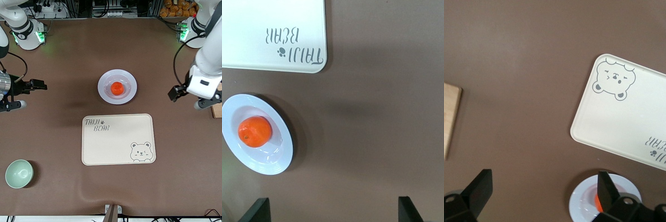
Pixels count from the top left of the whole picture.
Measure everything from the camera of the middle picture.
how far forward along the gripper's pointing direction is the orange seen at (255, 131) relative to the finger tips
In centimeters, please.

Close to 33.4 cm.

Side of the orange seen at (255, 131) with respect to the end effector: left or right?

I'd say left.

